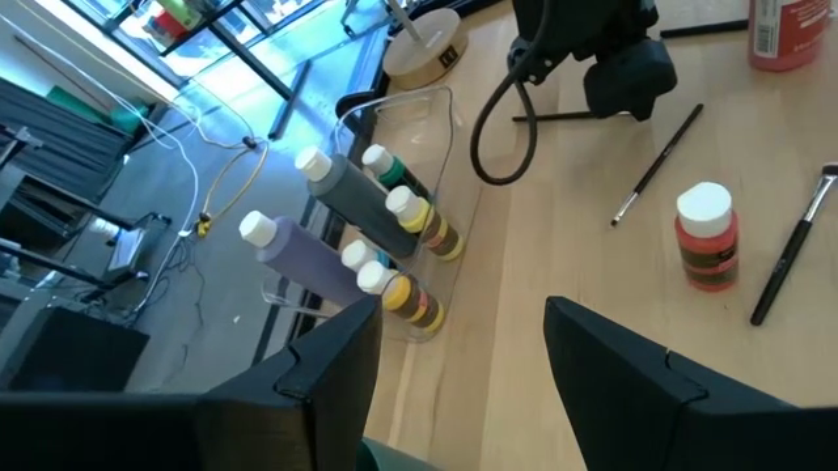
claw tip to the lilac bottle distance:
31.4 cm.
forward reach from the jaw tips to the white cap at (705,202):
14.0 cm.
lateral correction for the white cap at (705,202):
Right.
